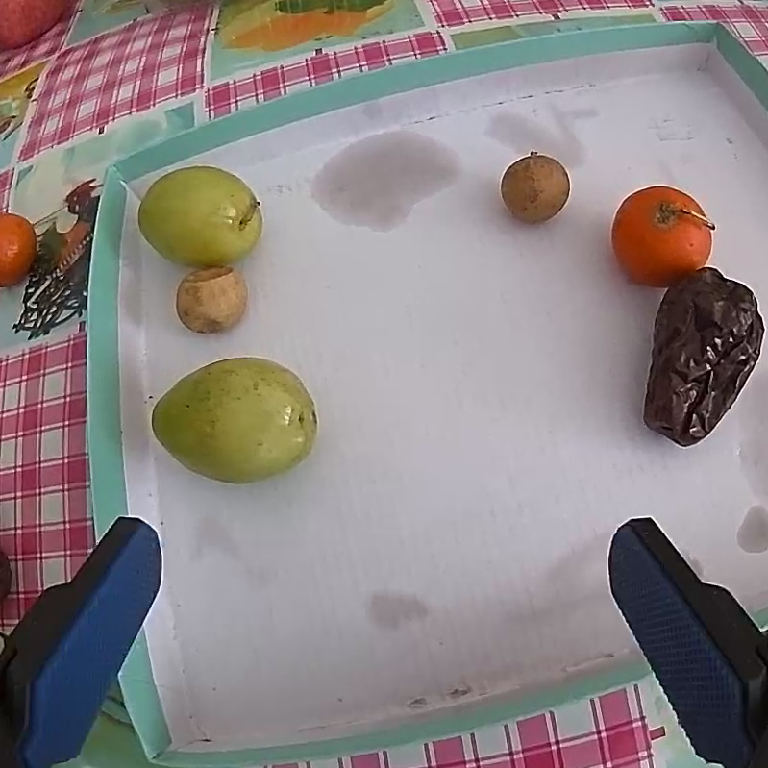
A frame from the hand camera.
> Calculate the distance from the small brown fruit at pixel <210, 297> to the tray at pixel <418, 583>.
Options: 197 mm | 324 mm | 119 mm | 72 mm
119 mm
> How wide does the small brown fruit at pixel <210, 297> measure?
Options: 14 mm | 26 mm
26 mm
> Can you see whether the tray at pixel <418, 583> or the small brown fruit at pixel <210, 297> is farther from the camera?
Options: the tray | the small brown fruit
the small brown fruit
> Which is at a greater distance from the camera, the round brown fruit at pixel <535, 185> or the green fruit at pixel <241, 419>?
Options: the green fruit | the round brown fruit
the round brown fruit
